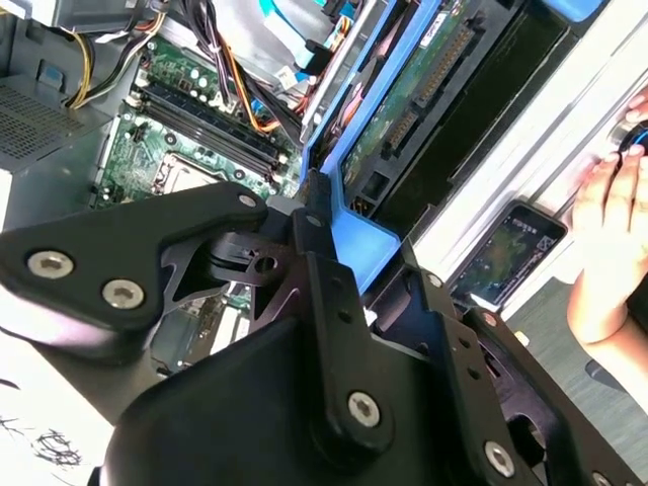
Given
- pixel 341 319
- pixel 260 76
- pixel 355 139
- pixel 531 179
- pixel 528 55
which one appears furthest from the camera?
pixel 531 179

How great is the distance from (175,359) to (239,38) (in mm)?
316

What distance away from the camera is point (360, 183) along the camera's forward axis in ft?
0.436

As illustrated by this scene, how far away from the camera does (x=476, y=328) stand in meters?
0.114

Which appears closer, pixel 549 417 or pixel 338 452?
pixel 338 452

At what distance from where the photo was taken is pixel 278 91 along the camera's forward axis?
0.337 metres

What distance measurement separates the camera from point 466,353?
89 millimetres

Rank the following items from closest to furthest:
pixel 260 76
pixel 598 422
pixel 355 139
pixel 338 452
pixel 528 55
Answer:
pixel 338 452
pixel 528 55
pixel 355 139
pixel 260 76
pixel 598 422

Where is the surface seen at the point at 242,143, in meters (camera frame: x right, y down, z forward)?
(-0.078, -0.095, 0.391)

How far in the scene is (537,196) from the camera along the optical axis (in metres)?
0.446

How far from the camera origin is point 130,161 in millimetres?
411

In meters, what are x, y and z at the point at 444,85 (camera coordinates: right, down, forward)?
(0.036, -0.045, 0.117)

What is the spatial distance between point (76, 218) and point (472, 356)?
0.086 meters

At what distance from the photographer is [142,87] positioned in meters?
0.355

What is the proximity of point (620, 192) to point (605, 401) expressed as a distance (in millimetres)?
1953

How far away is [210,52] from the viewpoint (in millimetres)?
310

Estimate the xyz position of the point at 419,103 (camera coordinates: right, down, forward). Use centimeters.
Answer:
(2.9, -4.1, 12.1)

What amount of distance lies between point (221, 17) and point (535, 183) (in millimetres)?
363

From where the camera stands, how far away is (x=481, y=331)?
0.113 metres

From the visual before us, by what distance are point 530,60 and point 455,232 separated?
1.235ft

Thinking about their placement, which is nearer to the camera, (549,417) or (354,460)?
(354,460)

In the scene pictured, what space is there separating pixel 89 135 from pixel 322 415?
0.388 metres

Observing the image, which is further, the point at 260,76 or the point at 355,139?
the point at 260,76
